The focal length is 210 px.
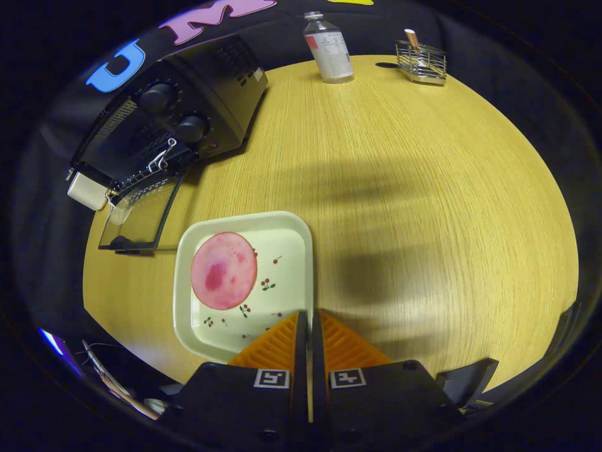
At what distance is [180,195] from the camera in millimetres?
270

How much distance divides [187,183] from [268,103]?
0.696 ft

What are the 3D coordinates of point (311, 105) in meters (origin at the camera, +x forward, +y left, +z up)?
(0.264, -0.013, 0.211)

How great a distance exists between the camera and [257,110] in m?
0.306

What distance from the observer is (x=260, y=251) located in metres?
0.183

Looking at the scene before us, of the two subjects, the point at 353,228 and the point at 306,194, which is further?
the point at 306,194

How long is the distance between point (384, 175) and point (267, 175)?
0.414 ft

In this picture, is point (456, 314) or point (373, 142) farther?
point (373, 142)

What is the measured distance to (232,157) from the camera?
26.3 centimetres

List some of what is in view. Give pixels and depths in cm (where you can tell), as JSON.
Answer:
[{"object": "bottle", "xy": [330, 50]}, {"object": "wire rack", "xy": [421, 63]}, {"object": "cream tray", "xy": [306, 250]}, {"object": "toaster oven", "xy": [179, 126], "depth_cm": 17.1}, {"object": "wooden table", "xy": [435, 207], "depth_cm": 14.9}]

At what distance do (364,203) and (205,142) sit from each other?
0.675 feet

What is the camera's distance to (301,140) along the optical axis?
9.16 inches

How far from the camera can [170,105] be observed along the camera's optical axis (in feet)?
0.476

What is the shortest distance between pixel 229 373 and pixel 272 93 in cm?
45.9

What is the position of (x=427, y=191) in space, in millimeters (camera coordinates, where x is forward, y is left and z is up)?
(157, -112, 37)

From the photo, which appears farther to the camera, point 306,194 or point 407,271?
point 306,194

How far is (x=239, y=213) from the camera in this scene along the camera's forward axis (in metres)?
0.215

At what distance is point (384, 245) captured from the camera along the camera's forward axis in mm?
152
